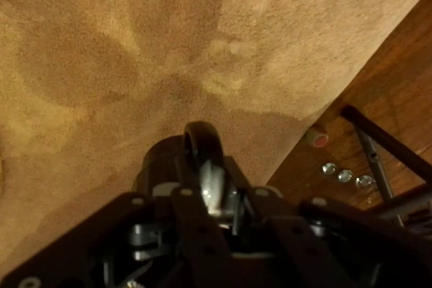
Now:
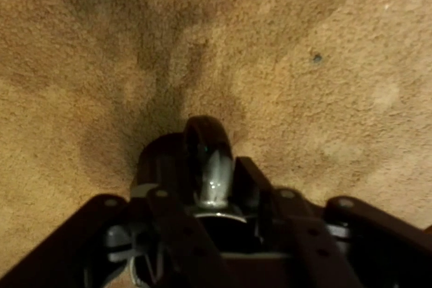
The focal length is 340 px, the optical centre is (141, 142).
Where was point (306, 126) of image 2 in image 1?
[210, 32]
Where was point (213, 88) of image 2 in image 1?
[142, 16]
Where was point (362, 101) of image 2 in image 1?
[243, 9]
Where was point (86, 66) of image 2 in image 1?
[60, 11]
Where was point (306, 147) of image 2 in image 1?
[215, 48]
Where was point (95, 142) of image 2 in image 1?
[75, 63]
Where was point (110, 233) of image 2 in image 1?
on the gripper
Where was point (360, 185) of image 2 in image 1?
[264, 73]
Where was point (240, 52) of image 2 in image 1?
out of view
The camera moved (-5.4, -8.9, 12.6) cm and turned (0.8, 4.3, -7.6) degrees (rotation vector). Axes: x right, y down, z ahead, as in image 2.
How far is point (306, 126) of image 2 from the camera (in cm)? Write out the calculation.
In image 1: (210, 32)
Lens distortion: small
With the camera's turn undone = (210, 32) rotated by (-0.8, -4.3, 7.6) degrees = (197, 47)
Disparity in x = 197 − 306 = -109 px
Pixels from centre = 197 − 141 = 56 px
Depth = (focal length × move right − pixels from centre × move ahead) ÷ disparity = (340 × (-5.4) − 56 × 12.6) ÷ (-109) = (-1836 − 705.6) ÷ (-109) = -2541.6 ÷ (-109) = 23.3 cm
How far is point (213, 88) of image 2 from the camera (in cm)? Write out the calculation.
In image 1: (142, 16)
Lens distortion: small
With the camera's turn undone = (142, 16) rotated by (-0.8, -4.3, 7.6) degrees = (133, 21)
Disparity in x = 133 − 213 = -80 px
Pixels from centre = 133 − 141 = -8 px
Depth = (focal length × move right − pixels from centre × move ahead) ÷ disparity = (340 × (-5.4) − (-8) × 12.6) ÷ (-80) = (-1836 − (-100.8)) ÷ (-80) = -1735.2 ÷ (-80) = 21.7 cm
